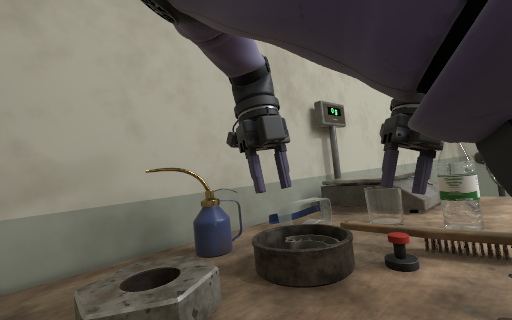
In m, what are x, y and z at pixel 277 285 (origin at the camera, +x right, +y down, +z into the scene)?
(0.030, 0.173, 0.342)

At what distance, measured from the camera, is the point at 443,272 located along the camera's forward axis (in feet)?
1.090

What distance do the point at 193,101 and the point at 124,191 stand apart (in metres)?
0.288

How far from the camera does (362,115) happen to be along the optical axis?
4.340 feet

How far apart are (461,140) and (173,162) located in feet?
1.970

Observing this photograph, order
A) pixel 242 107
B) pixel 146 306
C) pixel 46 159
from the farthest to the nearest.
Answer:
pixel 46 159 → pixel 242 107 → pixel 146 306

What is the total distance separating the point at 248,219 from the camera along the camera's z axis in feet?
2.474

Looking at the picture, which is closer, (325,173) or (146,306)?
(146,306)

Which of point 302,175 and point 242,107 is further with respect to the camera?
point 302,175

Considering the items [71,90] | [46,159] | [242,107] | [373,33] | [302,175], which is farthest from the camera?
[302,175]

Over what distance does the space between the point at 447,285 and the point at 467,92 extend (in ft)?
1.097

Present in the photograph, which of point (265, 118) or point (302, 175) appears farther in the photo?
point (302, 175)

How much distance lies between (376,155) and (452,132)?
4.701ft

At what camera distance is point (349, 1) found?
0.075 metres

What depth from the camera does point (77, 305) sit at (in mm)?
250

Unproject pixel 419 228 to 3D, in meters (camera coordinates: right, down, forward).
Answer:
(0.277, 0.116, 0.421)

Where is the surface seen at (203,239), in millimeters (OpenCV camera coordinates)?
(-103, 157, 489)

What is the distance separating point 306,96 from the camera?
101.4 cm

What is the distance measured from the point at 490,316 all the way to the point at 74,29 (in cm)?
77.9

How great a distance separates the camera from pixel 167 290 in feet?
0.843

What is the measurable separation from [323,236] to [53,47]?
2.053 ft

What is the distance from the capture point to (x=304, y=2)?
8.5 centimetres

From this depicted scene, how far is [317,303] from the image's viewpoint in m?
0.287
